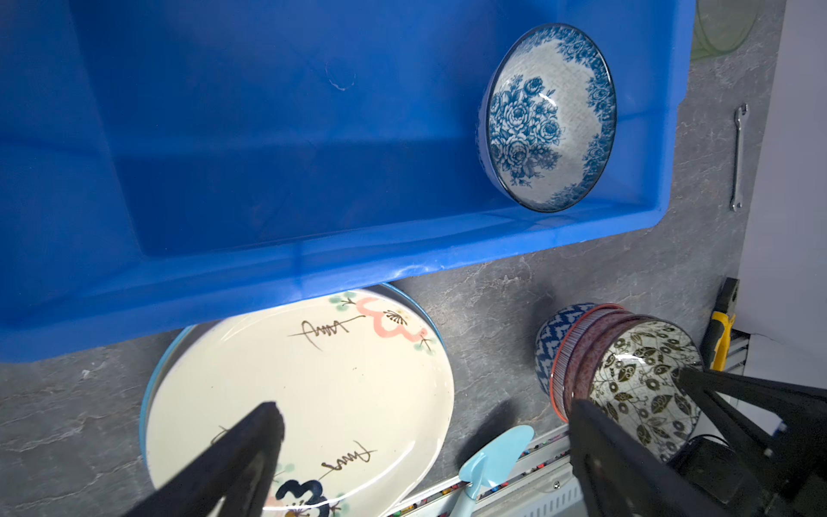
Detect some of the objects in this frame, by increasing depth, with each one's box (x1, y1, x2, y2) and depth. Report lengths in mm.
blue plastic bin: [0, 0, 694, 361], 178 mm
green transparent container: [691, 0, 762, 59], 210 mm
white oval plate: [146, 290, 454, 517], 223 mm
blue floral bowl: [477, 24, 617, 212], 251 mm
blue floral bowl: [535, 302, 596, 396], 279 mm
light blue spatula: [450, 425, 534, 517], 324 mm
silver wrench: [731, 103, 749, 212], 387 mm
yellow black pliers: [700, 277, 740, 371], 447 mm

